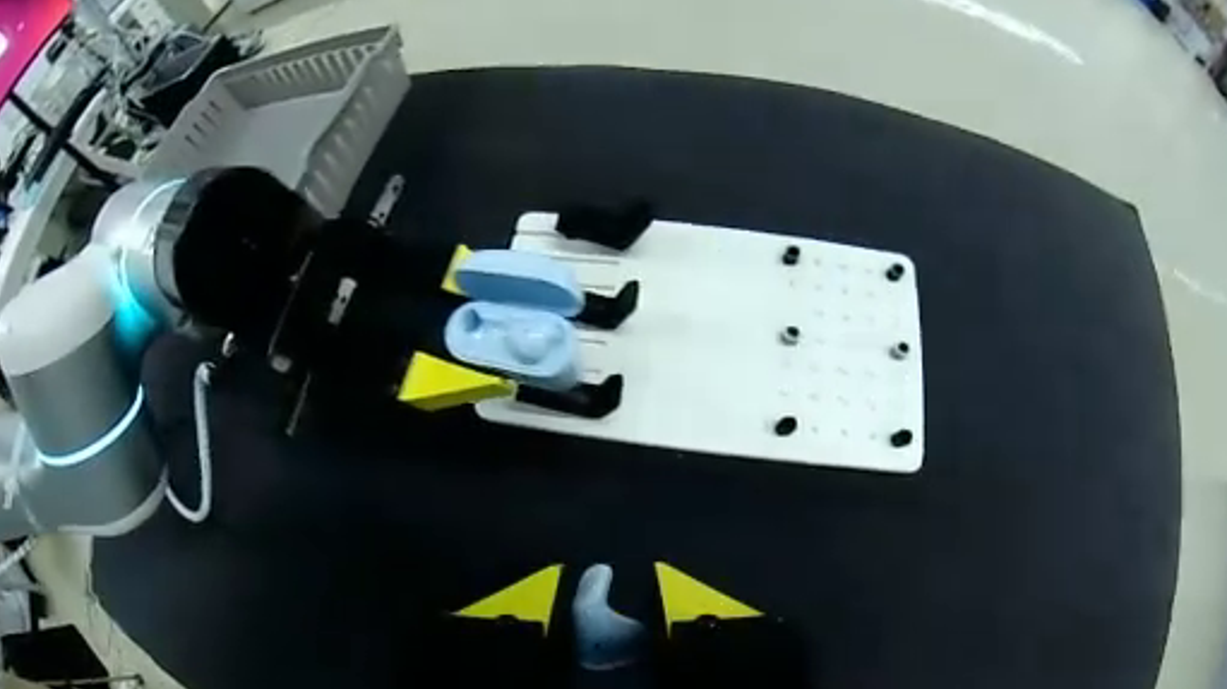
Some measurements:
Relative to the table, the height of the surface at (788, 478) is 0.000 m.
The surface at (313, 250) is 0.148 m above the table.
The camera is 0.308 m above the table.
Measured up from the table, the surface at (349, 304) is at 0.135 m.
